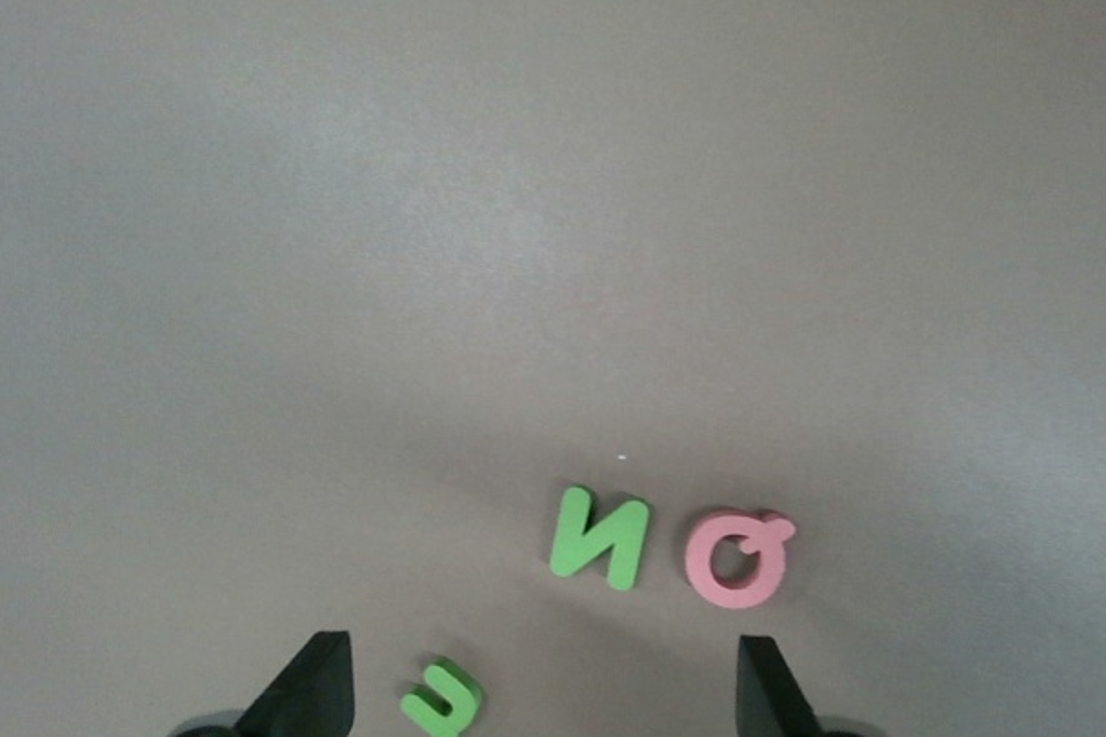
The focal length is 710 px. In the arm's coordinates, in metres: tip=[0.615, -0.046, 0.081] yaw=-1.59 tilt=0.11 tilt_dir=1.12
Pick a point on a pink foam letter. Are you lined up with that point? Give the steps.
Pink foam letter: at (737, 559)
Spot straight below the gripper: (584, 575)
Offset right in the picture: about 0.054 m
Offset up in the picture: about 0.006 m
Picture right, in the arm's axes = (cos(yaw), sin(yaw)) = (cos(-1.59), sin(-1.59)) = (-0.019, -1.000)
Picture up, in the arm's axes = (-sin(yaw), cos(yaw)) = (1.000, -0.019)
Move = offset right * picture right + offset up * picture up = 0.054 * (-0.019, -1.000) + 0.006 * (1.000, -0.019) = (0.005, -0.054) m
Goal = tip + move = (0.615, -0.046) + (0.005, -0.054) = (0.620, -0.100) m
Distance to move = sqrt(0.005^2 + (-0.054)^2) = 0.054 m
Lined up (within 0.02 m)? 0.054 >= 0.02, so no
